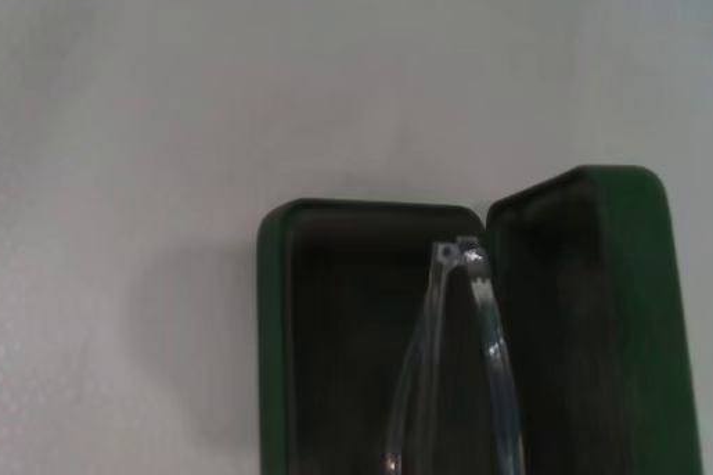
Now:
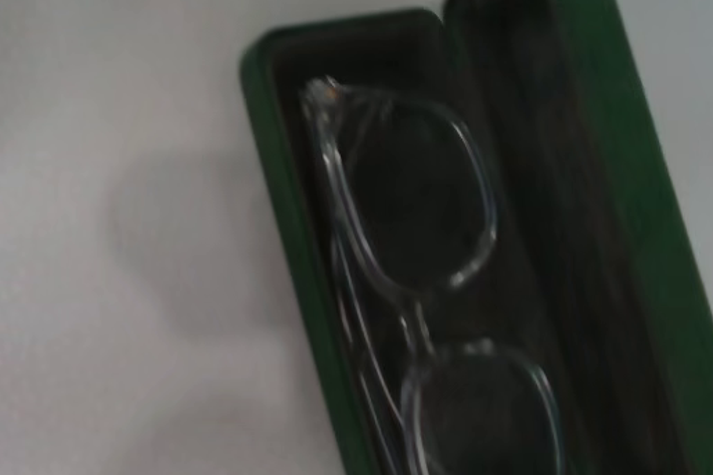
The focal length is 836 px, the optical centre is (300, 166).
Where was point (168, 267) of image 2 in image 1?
[122, 433]
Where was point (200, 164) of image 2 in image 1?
[188, 321]
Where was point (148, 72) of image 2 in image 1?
[159, 211]
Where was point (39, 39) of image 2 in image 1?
[53, 155]
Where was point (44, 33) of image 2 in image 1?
[60, 150]
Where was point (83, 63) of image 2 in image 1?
[92, 188]
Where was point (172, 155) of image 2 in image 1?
[160, 306]
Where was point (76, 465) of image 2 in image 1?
out of view
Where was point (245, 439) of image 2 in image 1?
out of view
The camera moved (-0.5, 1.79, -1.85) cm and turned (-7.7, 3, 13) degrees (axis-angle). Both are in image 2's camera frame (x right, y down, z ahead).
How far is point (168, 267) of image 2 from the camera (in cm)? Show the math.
Same point in image 1: (122, 433)
Lens distortion: small
Corrected for the turn = (122, 433) rotated by (7.7, -3, -13) degrees = (134, 353)
Shift in y = 353 − 267 = 86 px
Pixels from centre = 353 − 166 = 187 px
Depth = (focal length × move down − pixels from centre × move ahead) / shift = (836 × 1.79 − 187 × (-1.85)) / 86 = (1496.44 − (-345.95)) / 86 = 1842.39 / 86 = 21.4 cm
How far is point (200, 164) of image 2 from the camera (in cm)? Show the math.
Same point in image 1: (188, 321)
Lens distortion: small
Corrected for the turn = (188, 321) rotated by (7.7, -3, -13) degrees = (171, 234)
Shift in y = 234 − 164 = 70 px
Pixels from centre = 234 − 166 = 68 px
Depth = (focal length × move down − pixels from centre × move ahead) / shift = (836 × 1.79 − 68 × (-1.85)) / 70 = (1496.44 − (-125.8)) / 70 = 1622.24 / 70 = 23.2 cm
